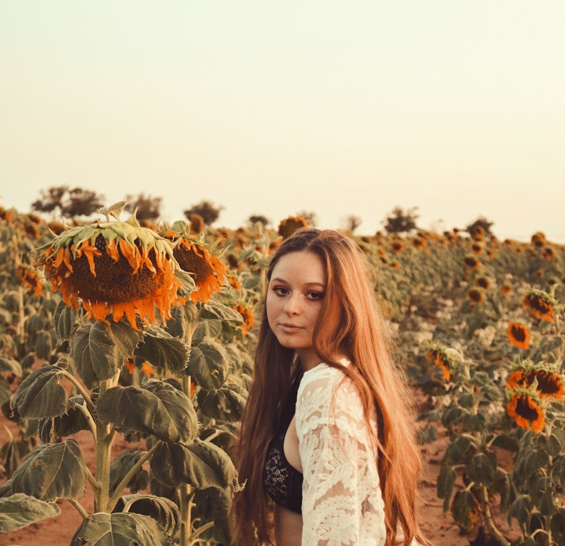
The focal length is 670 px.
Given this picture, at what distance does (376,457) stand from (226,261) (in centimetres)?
523

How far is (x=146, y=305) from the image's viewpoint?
5.61ft

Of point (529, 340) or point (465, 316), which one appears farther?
point (465, 316)

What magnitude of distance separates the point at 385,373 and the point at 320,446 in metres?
0.46

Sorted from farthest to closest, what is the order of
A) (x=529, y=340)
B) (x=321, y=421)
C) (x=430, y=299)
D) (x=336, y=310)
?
(x=430, y=299), (x=529, y=340), (x=336, y=310), (x=321, y=421)

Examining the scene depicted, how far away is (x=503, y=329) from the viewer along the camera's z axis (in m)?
7.42

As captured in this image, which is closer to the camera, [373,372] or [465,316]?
[373,372]

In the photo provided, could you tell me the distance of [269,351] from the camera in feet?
7.72

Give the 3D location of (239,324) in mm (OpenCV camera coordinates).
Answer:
(-189, 226, 2936)

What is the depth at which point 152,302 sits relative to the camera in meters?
1.72

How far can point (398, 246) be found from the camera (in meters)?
13.3

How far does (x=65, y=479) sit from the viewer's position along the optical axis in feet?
5.38

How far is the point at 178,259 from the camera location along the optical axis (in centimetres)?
226

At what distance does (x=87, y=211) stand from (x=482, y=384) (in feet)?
35.3

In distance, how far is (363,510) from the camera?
5.82ft

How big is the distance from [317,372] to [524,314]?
9.86 meters

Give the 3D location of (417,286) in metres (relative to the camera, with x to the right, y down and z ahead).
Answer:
(2.68, 0.28, 13.39)

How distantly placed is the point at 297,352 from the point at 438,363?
2.46 m

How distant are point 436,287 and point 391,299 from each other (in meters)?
4.59

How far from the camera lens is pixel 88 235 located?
1.56 m

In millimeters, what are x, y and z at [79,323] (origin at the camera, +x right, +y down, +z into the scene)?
(-512, 126, 1700)

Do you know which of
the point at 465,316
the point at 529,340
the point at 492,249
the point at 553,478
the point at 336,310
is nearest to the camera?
the point at 336,310

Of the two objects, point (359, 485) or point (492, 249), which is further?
point (492, 249)
